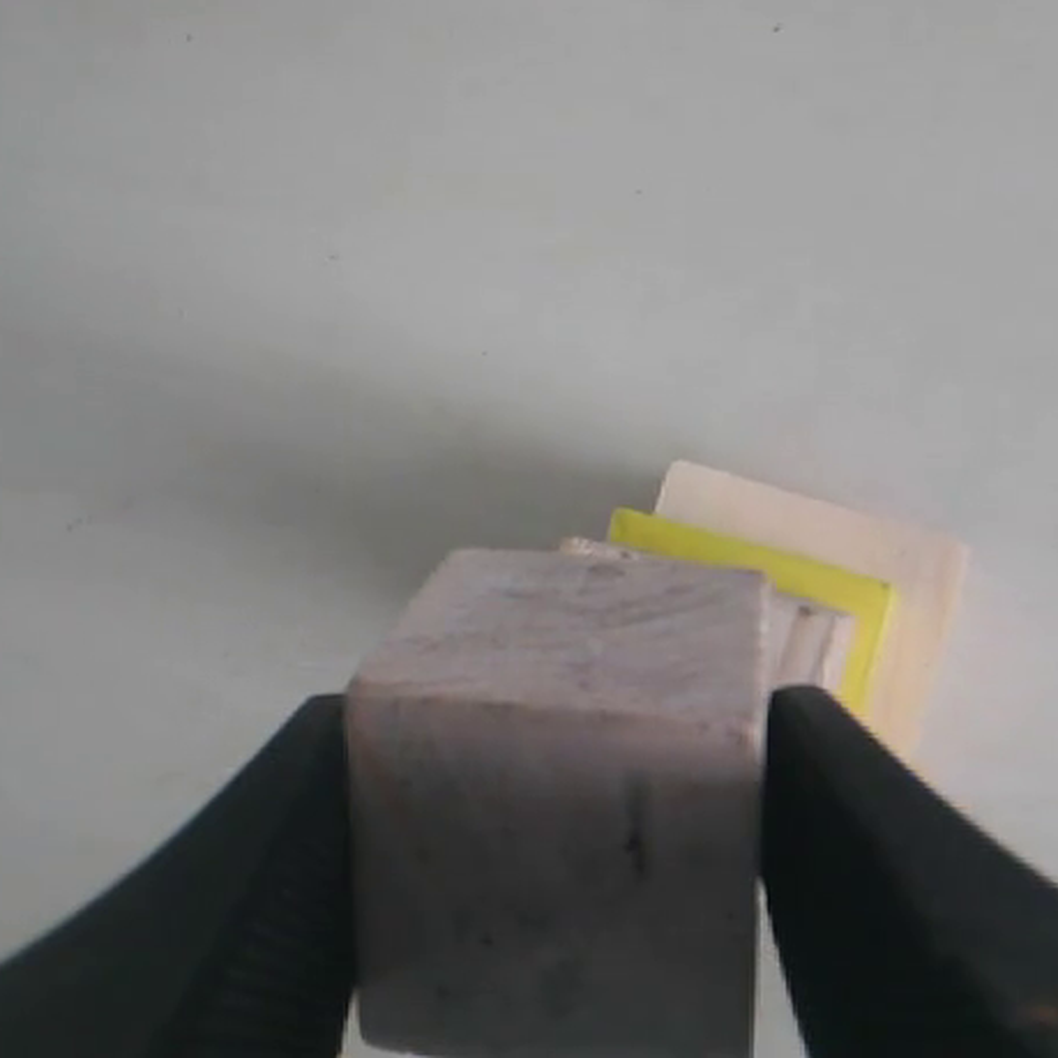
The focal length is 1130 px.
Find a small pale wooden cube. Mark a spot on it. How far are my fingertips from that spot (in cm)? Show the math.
Where the fingertips would meet: at (567, 780), depth ≈ 12.0 cm
Small pale wooden cube: at (552, 722), depth ≈ 9.8 cm
Ahead = object depth - fingertip depth = 9.8 - 12.0 = -2.2 cm
Right of the fingertips ≈ -0.2 cm
Down from the fingertips ≈ -1.1 cm
Total distance = √(ahead² + right² + down²) = √((-2.2)² + (-0.2)² + (-1.1)²) = 2.5 cm
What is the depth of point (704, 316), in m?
0.390
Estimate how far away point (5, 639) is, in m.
0.466
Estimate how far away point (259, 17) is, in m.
0.465
